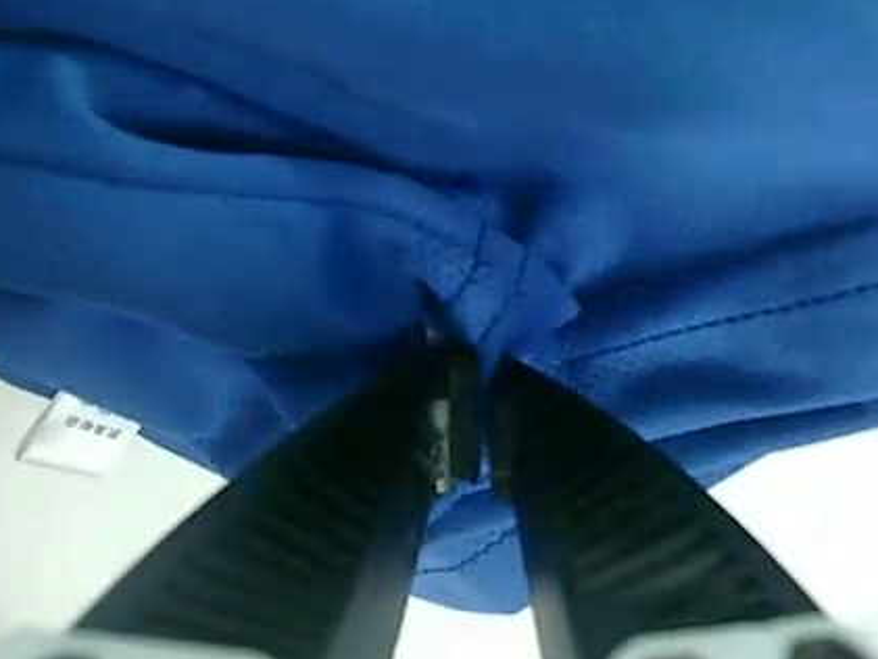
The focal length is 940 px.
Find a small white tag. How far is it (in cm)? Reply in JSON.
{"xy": [74, 436], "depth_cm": 14.1}
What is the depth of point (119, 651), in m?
0.07
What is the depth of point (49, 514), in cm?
16.8
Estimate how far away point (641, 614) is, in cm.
8.5
